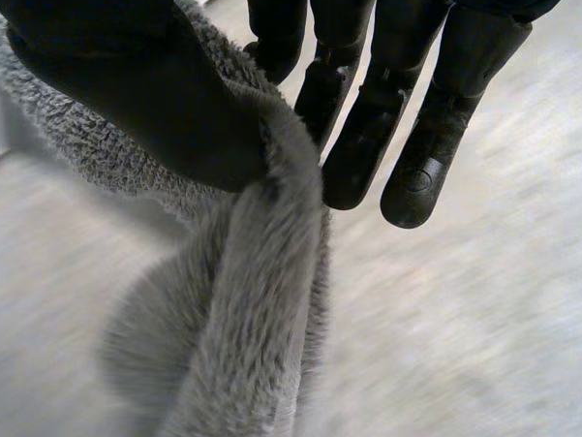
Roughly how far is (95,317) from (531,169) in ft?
2.365

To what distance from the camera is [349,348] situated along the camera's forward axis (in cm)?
53.3

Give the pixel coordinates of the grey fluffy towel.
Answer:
(241, 319)

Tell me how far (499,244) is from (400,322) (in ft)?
0.607

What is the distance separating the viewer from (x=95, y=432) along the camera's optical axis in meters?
0.533

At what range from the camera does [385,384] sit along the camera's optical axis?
0.509 m

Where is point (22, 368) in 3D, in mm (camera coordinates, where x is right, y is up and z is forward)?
(-417, -233, 582)

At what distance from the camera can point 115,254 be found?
25.21 inches

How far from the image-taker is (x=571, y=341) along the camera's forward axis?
49.5cm

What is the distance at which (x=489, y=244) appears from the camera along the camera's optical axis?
0.557 meters

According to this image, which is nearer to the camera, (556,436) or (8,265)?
(556,436)

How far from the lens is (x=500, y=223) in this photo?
1.858 ft

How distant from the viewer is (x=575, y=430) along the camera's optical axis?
1.507ft

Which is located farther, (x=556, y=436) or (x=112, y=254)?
(x=112, y=254)

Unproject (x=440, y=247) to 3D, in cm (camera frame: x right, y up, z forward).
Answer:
(22.1, -4.3, 56.7)

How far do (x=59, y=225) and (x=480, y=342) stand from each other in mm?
710

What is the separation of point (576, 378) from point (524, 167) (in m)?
0.301
